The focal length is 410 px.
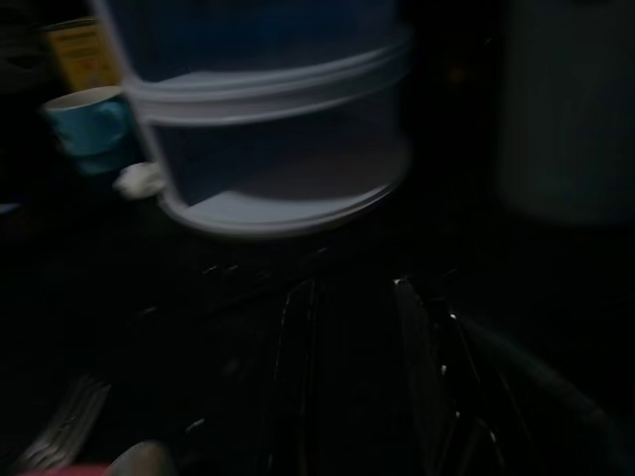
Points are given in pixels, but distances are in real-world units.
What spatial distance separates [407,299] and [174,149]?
0.303 meters

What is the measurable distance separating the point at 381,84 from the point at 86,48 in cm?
40.9

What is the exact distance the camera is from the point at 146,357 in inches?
9.44

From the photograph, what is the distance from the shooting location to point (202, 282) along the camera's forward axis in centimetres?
29.2

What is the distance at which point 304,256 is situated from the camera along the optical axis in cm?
29.9

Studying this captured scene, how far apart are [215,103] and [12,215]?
0.909ft

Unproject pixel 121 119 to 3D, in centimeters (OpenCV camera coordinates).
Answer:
(-21.8, -12.9, 44.0)

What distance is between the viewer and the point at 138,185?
39.6cm

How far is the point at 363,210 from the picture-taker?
0.326 m

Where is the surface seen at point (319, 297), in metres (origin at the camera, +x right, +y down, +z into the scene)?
(0.000, 0.014, 0.095)

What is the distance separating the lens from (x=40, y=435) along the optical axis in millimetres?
202

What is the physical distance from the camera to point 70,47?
49.5cm

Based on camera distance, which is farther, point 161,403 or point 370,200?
point 370,200

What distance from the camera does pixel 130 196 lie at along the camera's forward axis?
39.9cm

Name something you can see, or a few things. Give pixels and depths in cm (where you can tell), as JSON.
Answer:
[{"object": "teal cup", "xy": [89, 125], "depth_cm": 42.7}, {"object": "clear stacked plastic container", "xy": [277, 129]}]

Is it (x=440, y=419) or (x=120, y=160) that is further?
(x=120, y=160)

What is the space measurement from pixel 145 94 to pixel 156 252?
0.122 m

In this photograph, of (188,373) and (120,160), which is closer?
(188,373)
